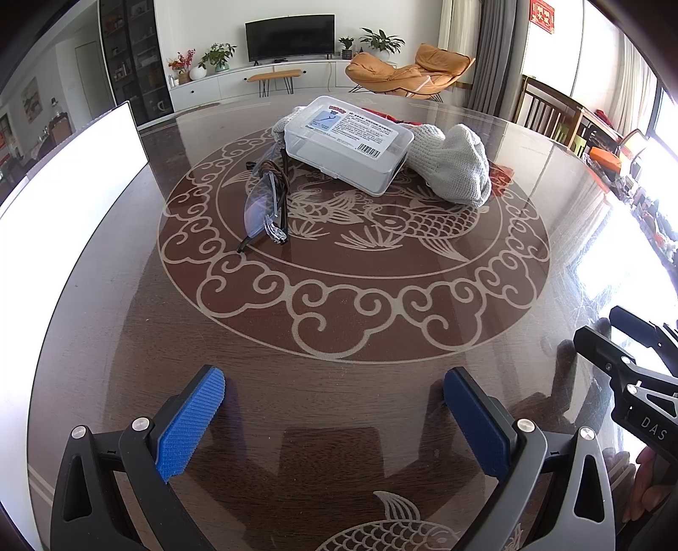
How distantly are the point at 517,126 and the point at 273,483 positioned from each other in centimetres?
75.9

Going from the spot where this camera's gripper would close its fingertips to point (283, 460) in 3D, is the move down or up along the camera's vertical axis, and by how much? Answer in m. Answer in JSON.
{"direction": "down", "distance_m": 0.038}

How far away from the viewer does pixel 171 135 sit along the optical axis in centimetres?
33.1

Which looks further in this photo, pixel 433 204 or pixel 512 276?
pixel 433 204

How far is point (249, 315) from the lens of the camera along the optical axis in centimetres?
13.7

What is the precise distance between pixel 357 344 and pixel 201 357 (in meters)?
0.08

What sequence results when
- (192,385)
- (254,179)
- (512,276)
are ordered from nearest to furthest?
1. (192,385)
2. (512,276)
3. (254,179)

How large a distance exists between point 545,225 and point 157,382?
13.39 inches

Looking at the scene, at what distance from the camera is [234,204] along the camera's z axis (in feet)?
0.64

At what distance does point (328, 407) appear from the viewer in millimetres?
111

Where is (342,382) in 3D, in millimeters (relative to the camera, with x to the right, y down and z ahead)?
(5, 41, 118)

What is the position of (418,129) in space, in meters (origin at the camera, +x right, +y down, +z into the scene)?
(0.077, -0.147, 0.188)

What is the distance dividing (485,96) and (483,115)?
87.70 inches

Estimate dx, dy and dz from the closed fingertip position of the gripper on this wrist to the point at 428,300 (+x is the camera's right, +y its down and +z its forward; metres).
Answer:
(0.056, -0.031, 0.012)

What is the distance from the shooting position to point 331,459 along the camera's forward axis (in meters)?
0.10

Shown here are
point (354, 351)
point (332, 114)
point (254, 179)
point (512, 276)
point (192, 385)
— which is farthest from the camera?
point (254, 179)

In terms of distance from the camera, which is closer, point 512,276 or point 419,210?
point 512,276

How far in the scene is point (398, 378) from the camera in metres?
0.12

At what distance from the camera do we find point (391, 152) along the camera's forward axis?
6.60 inches

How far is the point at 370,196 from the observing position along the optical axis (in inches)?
7.75

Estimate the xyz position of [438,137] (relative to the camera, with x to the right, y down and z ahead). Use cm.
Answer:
(9.1, -13.5, 18.0)

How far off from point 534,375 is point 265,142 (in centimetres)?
33.8

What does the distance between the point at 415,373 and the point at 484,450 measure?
0.06m

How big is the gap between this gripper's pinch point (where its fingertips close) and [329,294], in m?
0.04

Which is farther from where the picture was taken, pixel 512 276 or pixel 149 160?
pixel 149 160

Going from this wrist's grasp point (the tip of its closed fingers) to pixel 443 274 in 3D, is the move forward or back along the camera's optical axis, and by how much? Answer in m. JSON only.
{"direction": "forward", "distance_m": 0.023}

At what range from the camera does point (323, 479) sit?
0.09 metres
